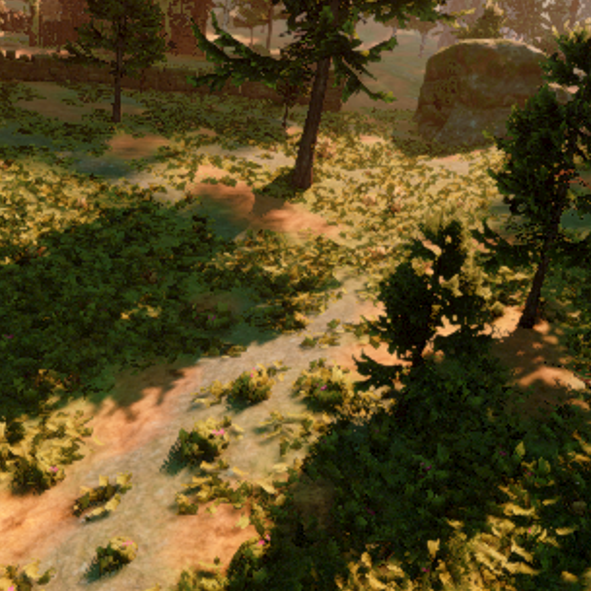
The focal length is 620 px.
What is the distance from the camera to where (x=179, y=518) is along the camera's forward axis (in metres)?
8.54

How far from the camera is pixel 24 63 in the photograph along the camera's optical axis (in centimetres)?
2488

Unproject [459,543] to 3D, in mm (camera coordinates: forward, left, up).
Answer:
(8173, -2077, -3000)

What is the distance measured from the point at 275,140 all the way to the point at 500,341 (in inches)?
598

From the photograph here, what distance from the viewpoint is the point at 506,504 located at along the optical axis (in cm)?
873

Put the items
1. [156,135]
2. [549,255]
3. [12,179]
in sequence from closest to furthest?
[549,255], [12,179], [156,135]

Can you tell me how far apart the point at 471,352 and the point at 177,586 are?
183 inches

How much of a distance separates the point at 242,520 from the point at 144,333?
19.2ft

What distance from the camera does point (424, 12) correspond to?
15.6 metres

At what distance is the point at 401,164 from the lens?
899 inches

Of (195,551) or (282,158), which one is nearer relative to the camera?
(195,551)

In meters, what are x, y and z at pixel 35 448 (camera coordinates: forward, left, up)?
(10.24, 3.88, -2.20)

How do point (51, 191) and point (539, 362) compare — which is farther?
point (51, 191)

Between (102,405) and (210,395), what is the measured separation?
187cm

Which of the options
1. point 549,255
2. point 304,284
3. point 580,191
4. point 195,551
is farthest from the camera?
point 580,191

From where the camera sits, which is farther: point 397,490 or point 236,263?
point 236,263

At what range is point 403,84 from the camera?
4208 cm

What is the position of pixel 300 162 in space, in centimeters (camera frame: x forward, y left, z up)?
(1980, -20, 439)

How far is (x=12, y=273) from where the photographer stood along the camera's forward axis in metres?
14.4

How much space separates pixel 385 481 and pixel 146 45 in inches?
695

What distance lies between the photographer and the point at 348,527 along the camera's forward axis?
8.29 metres

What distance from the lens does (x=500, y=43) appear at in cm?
2546

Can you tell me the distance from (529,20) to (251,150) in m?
45.2
